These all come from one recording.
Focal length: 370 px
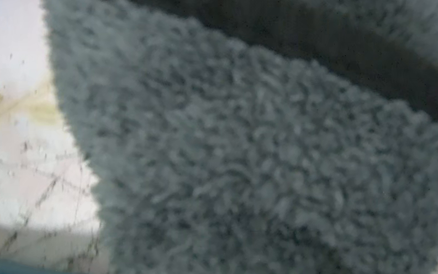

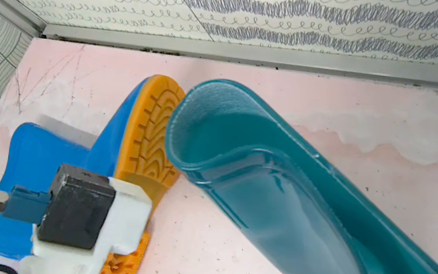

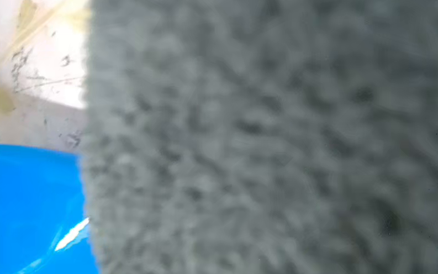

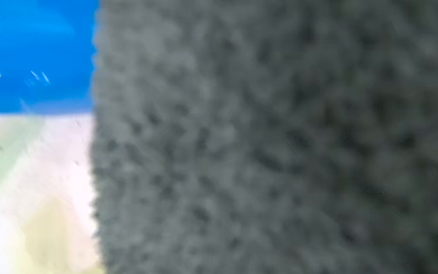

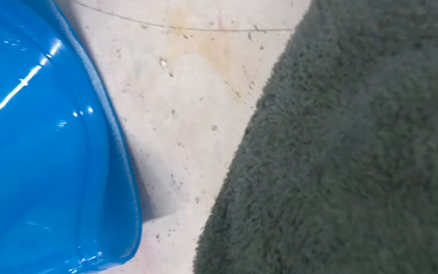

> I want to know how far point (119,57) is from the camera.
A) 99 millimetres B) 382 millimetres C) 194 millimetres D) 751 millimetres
C) 194 millimetres
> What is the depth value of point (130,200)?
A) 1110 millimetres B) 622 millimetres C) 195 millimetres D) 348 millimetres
C) 195 millimetres
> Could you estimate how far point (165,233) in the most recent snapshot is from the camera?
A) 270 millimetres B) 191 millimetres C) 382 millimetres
B) 191 millimetres
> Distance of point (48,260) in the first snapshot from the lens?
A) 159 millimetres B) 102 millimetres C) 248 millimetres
C) 248 millimetres
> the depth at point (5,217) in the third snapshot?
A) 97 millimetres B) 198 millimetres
B) 198 millimetres
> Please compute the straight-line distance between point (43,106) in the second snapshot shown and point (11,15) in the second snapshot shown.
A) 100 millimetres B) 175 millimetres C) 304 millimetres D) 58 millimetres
B) 175 millimetres
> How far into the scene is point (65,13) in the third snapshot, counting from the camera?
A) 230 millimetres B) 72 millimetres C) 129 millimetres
A) 230 millimetres
